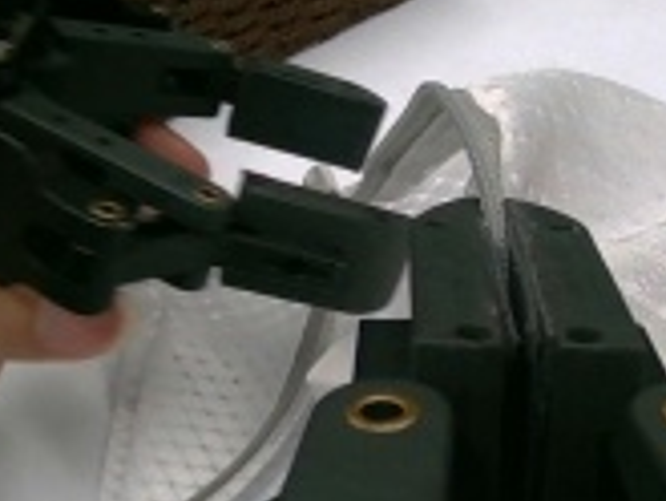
depth of the spot at (211, 66)	22.6 cm
the spot at (401, 30) camera distance	47.5 cm
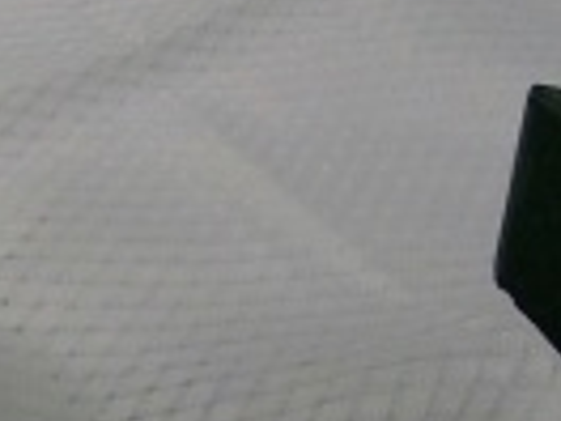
depth of the spot at (278, 248)	21.5 cm
the spot at (278, 57) camera distance	25.9 cm
